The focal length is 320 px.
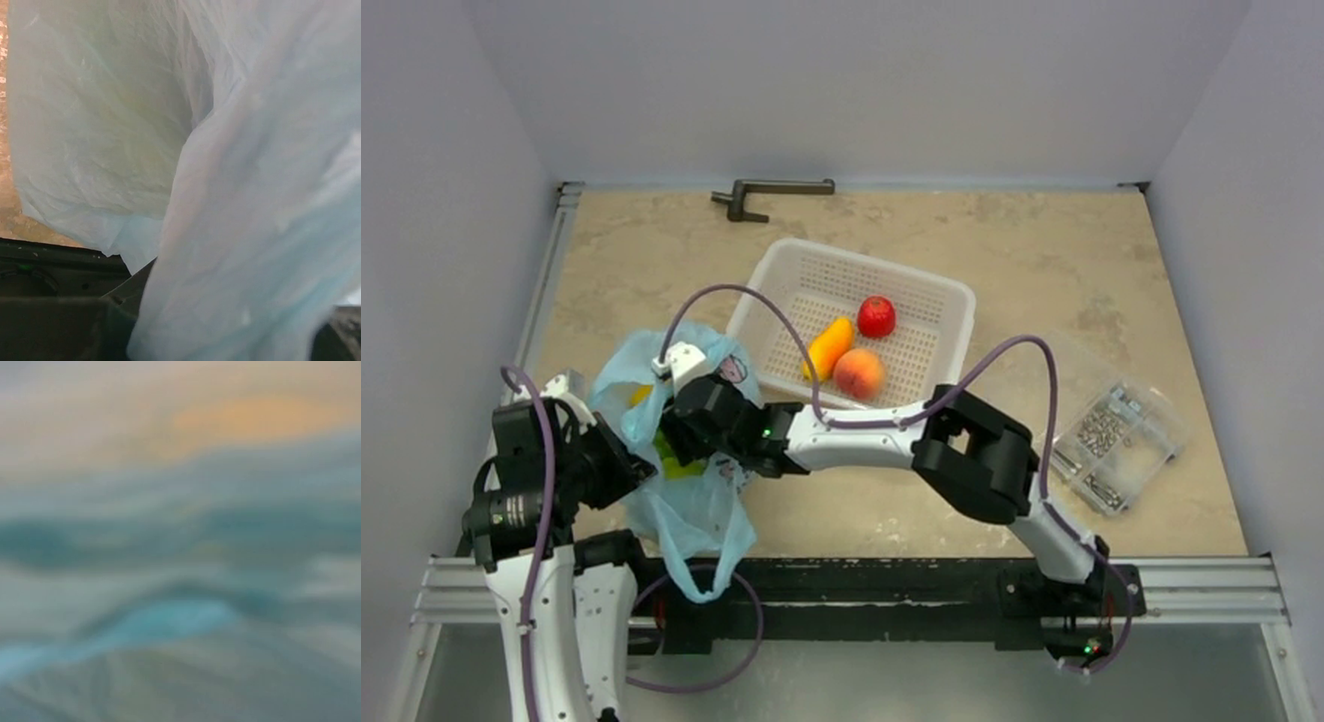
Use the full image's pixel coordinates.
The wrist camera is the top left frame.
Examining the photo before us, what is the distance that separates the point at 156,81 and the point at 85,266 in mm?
166

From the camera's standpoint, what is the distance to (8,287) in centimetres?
23.5

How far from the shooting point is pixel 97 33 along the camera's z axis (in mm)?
230

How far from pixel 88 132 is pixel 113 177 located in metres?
0.04

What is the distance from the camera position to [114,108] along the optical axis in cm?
24.9

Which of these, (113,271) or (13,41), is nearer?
(13,41)

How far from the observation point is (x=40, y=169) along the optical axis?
249 mm

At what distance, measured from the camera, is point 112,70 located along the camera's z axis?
24.1 cm

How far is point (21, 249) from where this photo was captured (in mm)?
263

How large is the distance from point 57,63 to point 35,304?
0.760 feet

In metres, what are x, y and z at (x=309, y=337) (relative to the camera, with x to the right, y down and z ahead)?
(0.012, 0.015, 0.030)

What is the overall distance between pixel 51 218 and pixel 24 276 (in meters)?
0.05

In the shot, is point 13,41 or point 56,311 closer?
point 56,311

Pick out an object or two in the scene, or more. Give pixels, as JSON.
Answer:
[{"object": "bag film", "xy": [306, 173]}]

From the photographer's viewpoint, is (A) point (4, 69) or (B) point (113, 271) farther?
(B) point (113, 271)

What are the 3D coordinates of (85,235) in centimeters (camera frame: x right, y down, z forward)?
(-7.5, 4.4, 26.5)

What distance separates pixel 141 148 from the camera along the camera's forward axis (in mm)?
252

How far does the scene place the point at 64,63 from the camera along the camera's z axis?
23.4 cm
